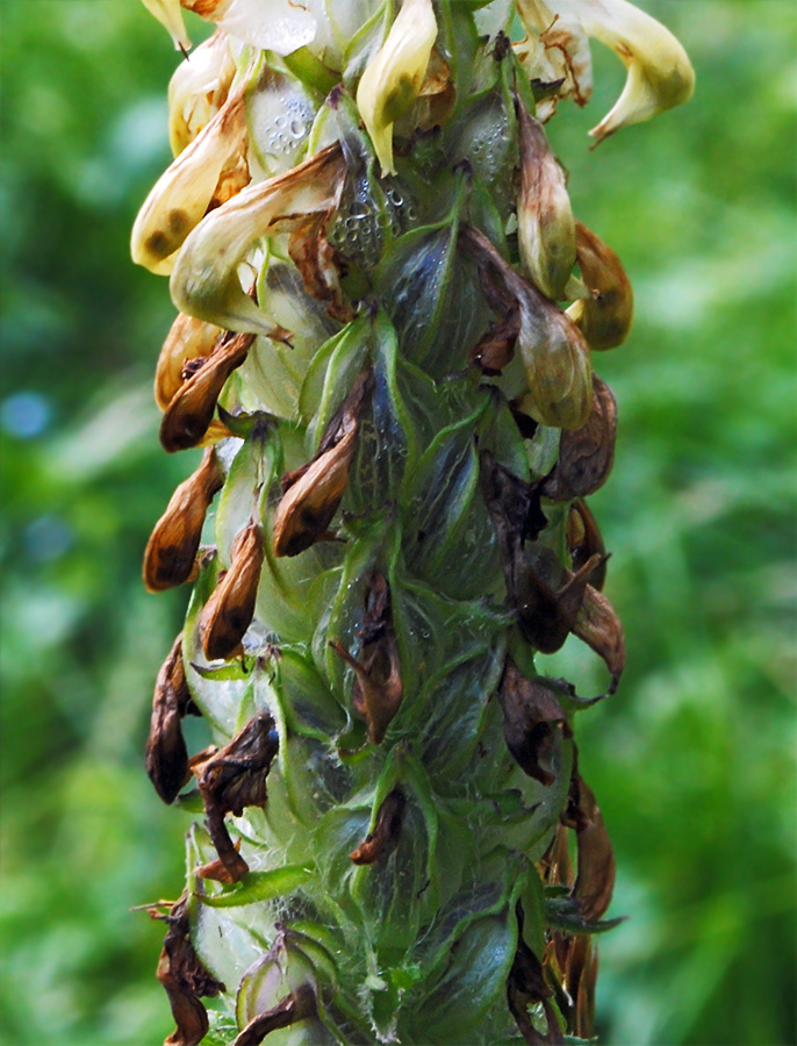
**Question:** What's the depth of the green leaf near (261, 887) in this frame?
**Answer:** ~7.3 inches

**Question:** distance from camera to the spot at pixel (265, 621)?
**Answer:** ~7.5 inches

**Question:** Estimate the camera's range to the spot at pixel (660, 63).
**Answer:** ~7.9 inches

**Question:** Distance of the spot at pixel (263, 24) from camera < 18 inches?
**Answer:** yes

